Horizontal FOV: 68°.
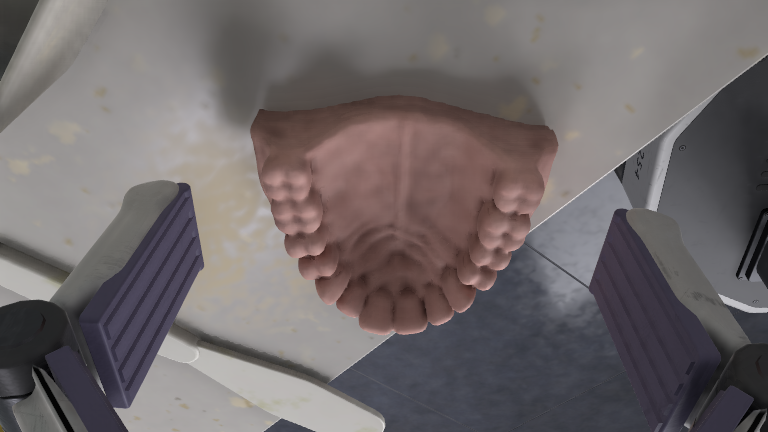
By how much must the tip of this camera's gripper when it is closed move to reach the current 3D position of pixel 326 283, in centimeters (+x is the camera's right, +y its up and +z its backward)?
(-1.9, -1.3, -1.3)

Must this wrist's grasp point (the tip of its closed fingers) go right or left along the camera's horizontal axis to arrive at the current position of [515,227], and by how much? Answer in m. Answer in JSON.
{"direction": "right", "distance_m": 0.028}

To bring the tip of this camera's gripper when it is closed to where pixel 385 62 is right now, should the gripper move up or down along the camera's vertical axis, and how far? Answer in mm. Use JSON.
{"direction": "up", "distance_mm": 42}

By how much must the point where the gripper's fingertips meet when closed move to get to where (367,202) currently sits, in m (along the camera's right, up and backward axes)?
(-0.008, 0.008, -0.014)

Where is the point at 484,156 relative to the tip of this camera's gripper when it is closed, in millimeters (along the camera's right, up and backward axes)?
(20, 19, 2)

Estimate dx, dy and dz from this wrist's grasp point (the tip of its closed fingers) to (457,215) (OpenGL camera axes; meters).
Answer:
(0.016, 0.005, -0.012)

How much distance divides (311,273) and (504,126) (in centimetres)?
6.2

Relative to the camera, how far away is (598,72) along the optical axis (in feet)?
0.450

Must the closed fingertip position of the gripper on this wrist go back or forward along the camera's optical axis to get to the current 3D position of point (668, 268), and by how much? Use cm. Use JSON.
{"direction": "back", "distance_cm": 2.6}

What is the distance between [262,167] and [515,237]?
0.062 meters

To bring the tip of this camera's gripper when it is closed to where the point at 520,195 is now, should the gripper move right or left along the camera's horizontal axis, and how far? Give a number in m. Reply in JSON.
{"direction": "right", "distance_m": 0.028}

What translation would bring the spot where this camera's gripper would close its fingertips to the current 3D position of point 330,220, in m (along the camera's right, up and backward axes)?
(-0.018, 0.003, -0.011)

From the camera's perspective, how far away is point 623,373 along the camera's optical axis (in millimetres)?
1449

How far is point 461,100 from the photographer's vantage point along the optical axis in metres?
0.144

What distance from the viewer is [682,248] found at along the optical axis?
0.386ft

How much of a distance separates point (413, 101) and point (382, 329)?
6.2 cm

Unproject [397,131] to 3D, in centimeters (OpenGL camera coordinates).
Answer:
(0.3, 2.0, -13.7)

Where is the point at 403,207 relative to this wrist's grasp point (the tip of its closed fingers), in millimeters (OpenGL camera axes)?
(2, 7, -15)

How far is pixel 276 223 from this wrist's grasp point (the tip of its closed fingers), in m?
0.030

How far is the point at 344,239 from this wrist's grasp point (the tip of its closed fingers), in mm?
22
